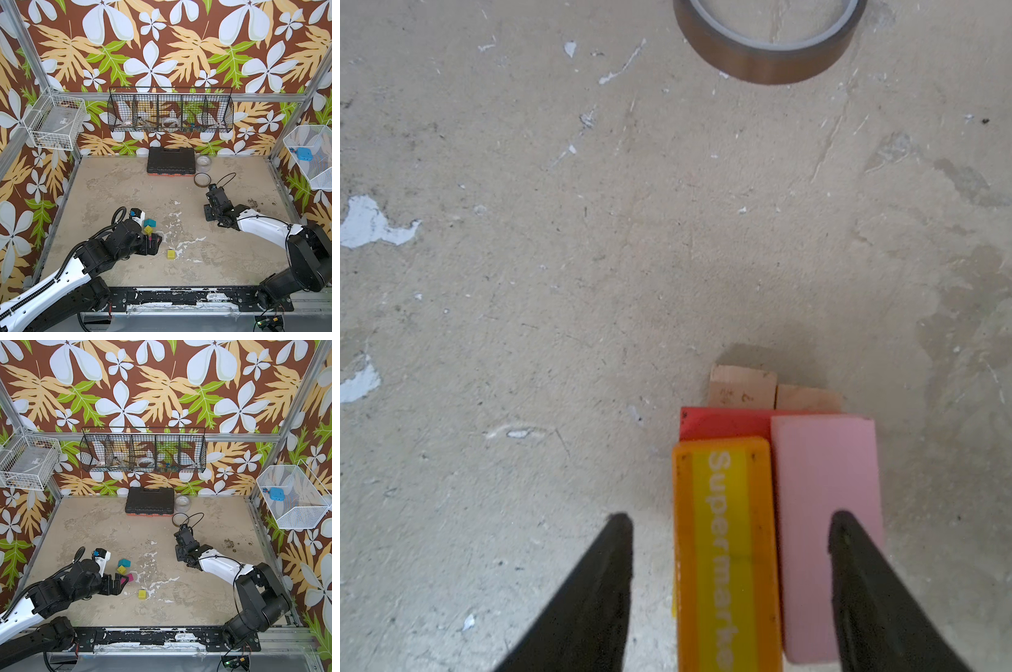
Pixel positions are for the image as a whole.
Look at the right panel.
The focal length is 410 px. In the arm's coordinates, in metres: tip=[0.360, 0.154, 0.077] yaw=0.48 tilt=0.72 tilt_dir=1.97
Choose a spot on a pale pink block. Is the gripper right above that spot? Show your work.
Pale pink block: at (825, 497)
Where the gripper would land: (719, 515)
Error right in the image ≈ 0.031 m
Error up in the image ≈ 0.004 m
Image right, in the arm's axes = (cos(yaw), sin(yaw)) = (cos(0.48), sin(0.48)) = (0.887, 0.462)
Image up, in the arm's axes = (-sin(yaw), cos(yaw)) = (-0.462, 0.887)
Move = error right * image right + error up * image up = 0.031 * (0.887, 0.462) + 0.004 * (-0.462, 0.887) = (0.026, 0.018) m
Goal = tip + move = (0.360, 0.154) + (0.026, 0.018) = (0.386, 0.172) m
Distance to move = sqrt(0.026^2 + 0.018^2) = 0.032 m
Lined up (within 0.02 m)? 0.032 >= 0.02, so no
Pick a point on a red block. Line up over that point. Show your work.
Red block: at (715, 425)
Where the gripper would land: (719, 515)
Error right in the image ≈ 0.000 m
Error up in the image ≈ 0.022 m
Image right, in the arm's axes = (cos(yaw), sin(yaw)) = (cos(0.48), sin(0.48)) = (0.887, 0.462)
Image up, in the arm's axes = (-sin(yaw), cos(yaw)) = (-0.462, 0.887)
Move = error right * image right + error up * image up = 0.000 * (0.887, 0.462) + 0.022 * (-0.462, 0.887) = (-0.010, 0.020) m
Goal = tip + move = (0.360, 0.154) + (-0.010, 0.020) = (0.350, 0.174) m
Distance to move = sqrt((-0.010)^2 + 0.020^2) = 0.022 m
Lined up to begin with (within 0.02 m)? 0.022 >= 0.02, so no
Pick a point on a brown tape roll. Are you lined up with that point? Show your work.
Brown tape roll: at (769, 7)
Where the gripper would land: (719, 515)
Error right in the image ≈ 0.028 m
Error up in the image ≈ 0.207 m
Image right, in the arm's axes = (cos(yaw), sin(yaw)) = (cos(0.48), sin(0.48)) = (0.887, 0.462)
Image up, in the arm's axes = (-sin(yaw), cos(yaw)) = (-0.462, 0.887)
Move = error right * image right + error up * image up = 0.028 * (0.887, 0.462) + 0.207 * (-0.462, 0.887) = (-0.071, 0.197) m
Goal = tip + move = (0.360, 0.154) + (-0.071, 0.197) = (0.289, 0.351) m
Distance to move = sqrt((-0.071)^2 + 0.197^2) = 0.209 m
Lined up (within 0.02 m)? 0.209 >= 0.02, so no
